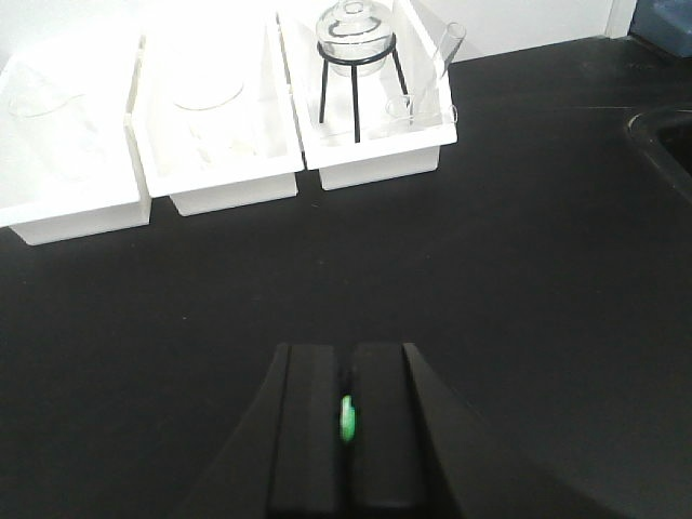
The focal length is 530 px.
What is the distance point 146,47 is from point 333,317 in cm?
39.0

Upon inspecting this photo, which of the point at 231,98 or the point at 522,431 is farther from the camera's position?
the point at 231,98

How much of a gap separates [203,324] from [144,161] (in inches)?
6.72

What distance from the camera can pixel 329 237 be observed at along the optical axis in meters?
0.539

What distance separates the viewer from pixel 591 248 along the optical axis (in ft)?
1.640

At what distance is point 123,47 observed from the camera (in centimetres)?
63.7

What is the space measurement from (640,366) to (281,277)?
311mm

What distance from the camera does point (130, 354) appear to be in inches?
18.46

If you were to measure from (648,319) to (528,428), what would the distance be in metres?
0.146

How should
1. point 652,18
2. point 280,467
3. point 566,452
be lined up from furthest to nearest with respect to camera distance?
point 652,18, point 566,452, point 280,467

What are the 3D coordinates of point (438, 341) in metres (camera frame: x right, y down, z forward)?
(0.078, 0.083, 0.449)

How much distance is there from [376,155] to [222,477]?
1.560 feet

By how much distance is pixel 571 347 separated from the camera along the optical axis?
1.423ft

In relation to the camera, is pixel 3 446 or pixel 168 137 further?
pixel 168 137

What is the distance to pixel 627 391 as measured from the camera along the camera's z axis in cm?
40.6

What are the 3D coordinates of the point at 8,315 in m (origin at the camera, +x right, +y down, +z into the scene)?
(-0.321, 0.070, 0.512)

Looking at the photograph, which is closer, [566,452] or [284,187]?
[566,452]

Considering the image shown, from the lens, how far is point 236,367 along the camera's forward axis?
45.0 cm

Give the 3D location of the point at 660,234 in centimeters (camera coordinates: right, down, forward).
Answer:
(29.4, -0.7, 50.4)

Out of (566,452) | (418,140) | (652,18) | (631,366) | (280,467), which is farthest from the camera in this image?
(652,18)

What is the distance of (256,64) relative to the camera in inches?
26.53

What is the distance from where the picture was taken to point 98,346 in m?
0.477

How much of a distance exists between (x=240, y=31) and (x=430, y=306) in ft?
1.348
